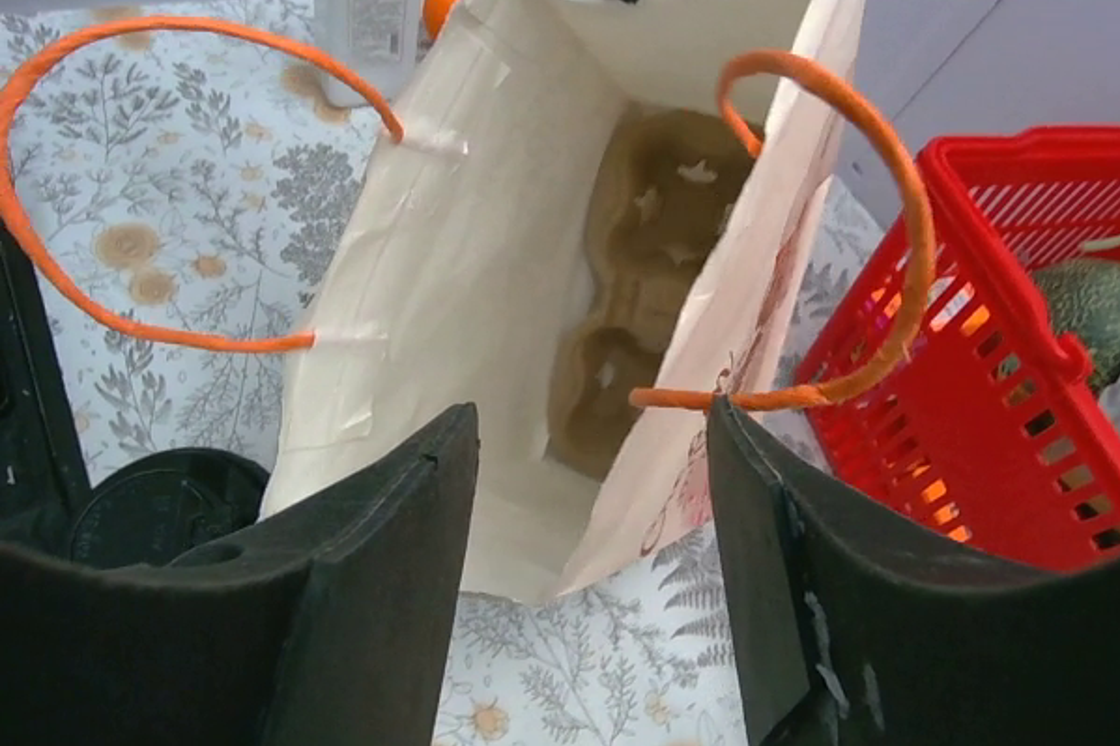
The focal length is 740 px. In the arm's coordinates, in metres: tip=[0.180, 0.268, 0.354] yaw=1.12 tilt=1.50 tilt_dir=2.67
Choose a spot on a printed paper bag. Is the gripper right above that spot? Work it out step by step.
Printed paper bag: at (459, 283)
Spot straight below the gripper: (435, 694)
Gap right in the picture ≈ -0.027 m (as if seen from straight overhead; perspective puts the point's pixel right of the landing spot)
Gap up in the picture ≈ 0.106 m
Picture right, in the arm's axes = (cos(yaw), sin(yaw)) = (cos(1.12), sin(1.12)) = (0.436, 0.900)
Picture up, in the arm's axes = (-sin(yaw), cos(yaw)) = (-0.900, 0.436)
Move = gap right × picture right + gap up × picture up = -0.027 × (0.436, 0.900) + 0.106 × (-0.900, 0.436) = (-0.107, 0.022) m
Goal = tip + move = (0.180, 0.268) + (-0.107, 0.022) = (0.073, 0.290) m
Length of the move = √((-0.107)² + 0.022²) = 0.109 m
Lined up (within 0.02 m)? 0.109 ≥ 0.02, so no
